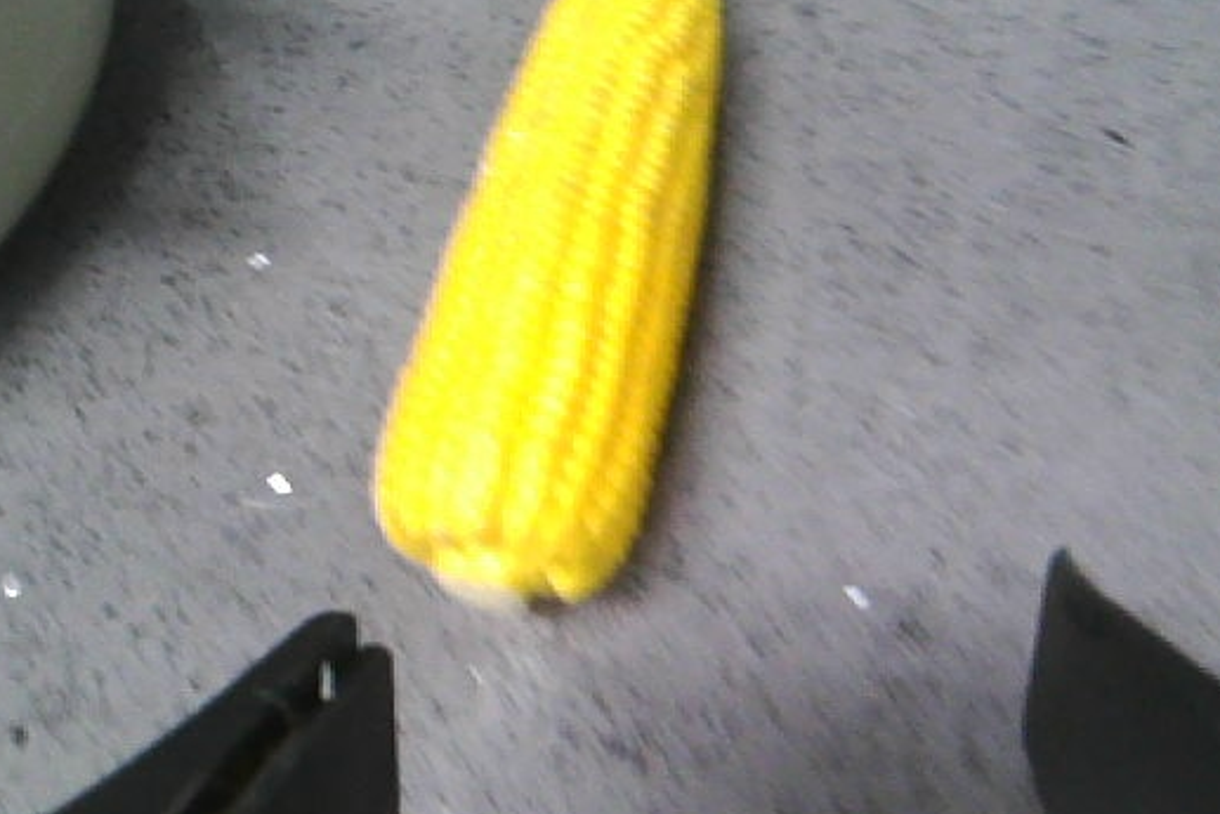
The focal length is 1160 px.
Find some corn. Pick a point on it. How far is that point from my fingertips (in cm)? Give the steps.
Where the fingertips would meet: pixel (711, 688), depth ≈ 11.7 cm
Corn: pixel (529, 407), depth ≈ 21.3 cm
Forward = object depth - fingertip depth = 21.3 - 11.7 = 9.6 cm
Right of the fingertips ≈ -3.1 cm
Down from the fingertips ≈ -2.5 cm
Distance = √(forward² + right² + down²) = √(9.6² + (-3.1)² + (-2.5)²) = 10.4 cm
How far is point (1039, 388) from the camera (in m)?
0.258
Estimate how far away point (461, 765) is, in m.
0.228
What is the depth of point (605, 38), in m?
0.255
